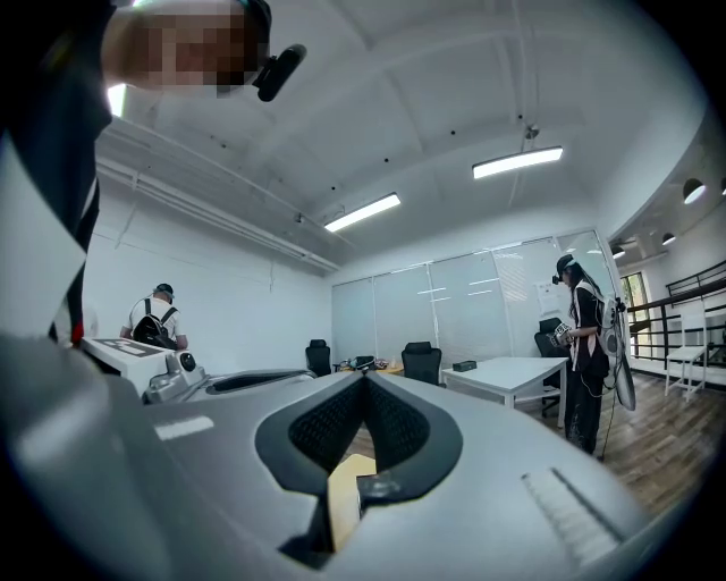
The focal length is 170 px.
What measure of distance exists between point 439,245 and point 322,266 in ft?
7.480

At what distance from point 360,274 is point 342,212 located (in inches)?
48.23

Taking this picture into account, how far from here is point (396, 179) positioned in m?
2.235

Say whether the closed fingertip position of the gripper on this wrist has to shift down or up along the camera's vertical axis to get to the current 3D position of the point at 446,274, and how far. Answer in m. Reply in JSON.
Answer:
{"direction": "up", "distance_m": 0.247}

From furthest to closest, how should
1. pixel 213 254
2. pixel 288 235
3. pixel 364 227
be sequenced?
pixel 364 227 > pixel 288 235 > pixel 213 254

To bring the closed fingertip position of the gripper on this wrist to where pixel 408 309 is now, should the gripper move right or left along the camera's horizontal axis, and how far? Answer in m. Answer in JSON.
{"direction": "right", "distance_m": 0.696}

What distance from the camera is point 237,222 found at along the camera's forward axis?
72.52 inches

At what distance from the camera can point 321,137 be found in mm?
1774

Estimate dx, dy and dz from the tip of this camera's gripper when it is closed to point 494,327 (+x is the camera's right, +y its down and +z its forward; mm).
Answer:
(1750, 505, 1872)

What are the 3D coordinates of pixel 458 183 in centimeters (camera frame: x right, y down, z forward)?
(150.5, -168.4, 232.7)

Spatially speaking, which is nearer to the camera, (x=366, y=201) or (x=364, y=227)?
(x=366, y=201)

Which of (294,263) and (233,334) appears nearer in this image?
(233,334)

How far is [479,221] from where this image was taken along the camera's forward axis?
91.68 inches

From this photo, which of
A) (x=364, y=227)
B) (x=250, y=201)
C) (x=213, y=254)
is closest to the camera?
(x=213, y=254)

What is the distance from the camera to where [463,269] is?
7.740 ft

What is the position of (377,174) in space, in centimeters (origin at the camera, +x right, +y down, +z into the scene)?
(16.1, -168.7, 228.4)

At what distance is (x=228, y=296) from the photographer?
6.939 feet

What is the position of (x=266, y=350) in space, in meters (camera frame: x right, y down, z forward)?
(-1.635, 1.036, 2.448)

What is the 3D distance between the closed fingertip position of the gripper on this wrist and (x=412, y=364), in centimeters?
208.3

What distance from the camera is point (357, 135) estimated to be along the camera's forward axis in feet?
5.855

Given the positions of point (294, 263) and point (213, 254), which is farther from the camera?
point (294, 263)

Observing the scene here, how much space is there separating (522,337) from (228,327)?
4.068 m

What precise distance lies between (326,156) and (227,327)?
283.8 cm

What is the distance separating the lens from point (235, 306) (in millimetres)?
2180

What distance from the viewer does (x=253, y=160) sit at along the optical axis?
6.261 ft

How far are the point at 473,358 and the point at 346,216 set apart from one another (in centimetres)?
261.7

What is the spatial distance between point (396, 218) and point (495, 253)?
185.7 cm
